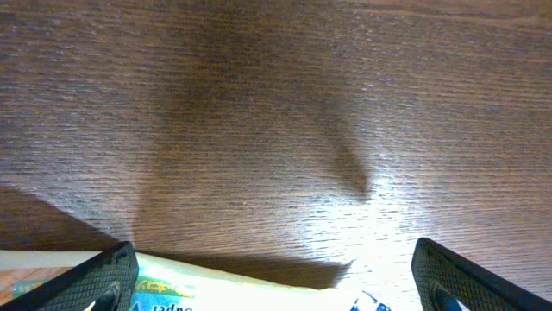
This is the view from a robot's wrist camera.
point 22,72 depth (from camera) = 3.0 inches.
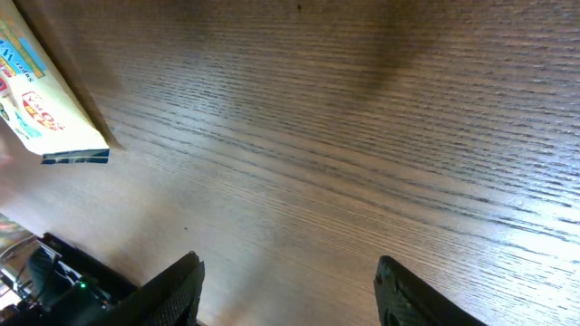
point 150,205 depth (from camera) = 11.0 inches.
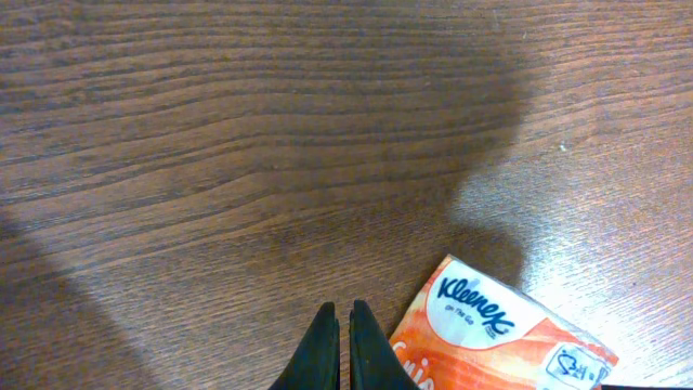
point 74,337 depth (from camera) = 3.9 inches.
